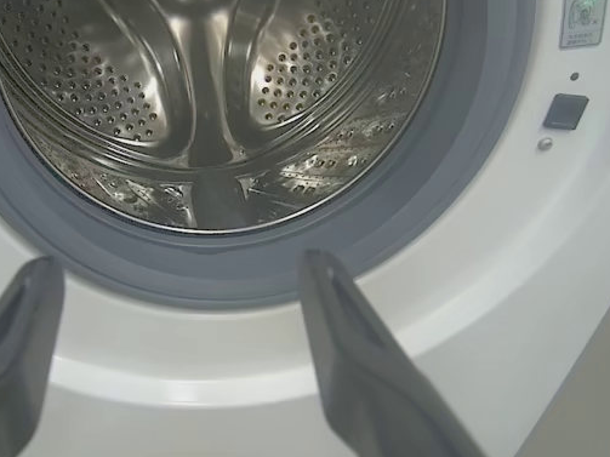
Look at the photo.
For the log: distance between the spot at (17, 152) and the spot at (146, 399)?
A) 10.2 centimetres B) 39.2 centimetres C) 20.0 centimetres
C
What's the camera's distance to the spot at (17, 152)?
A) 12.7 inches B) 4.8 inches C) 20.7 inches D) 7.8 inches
A
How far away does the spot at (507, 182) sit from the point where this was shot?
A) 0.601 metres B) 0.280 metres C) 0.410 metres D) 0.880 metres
C
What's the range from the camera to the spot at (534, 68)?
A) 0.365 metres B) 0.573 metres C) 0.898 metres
A
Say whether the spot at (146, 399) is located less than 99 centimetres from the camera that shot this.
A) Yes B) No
A
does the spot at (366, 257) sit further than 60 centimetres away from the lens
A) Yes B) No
B
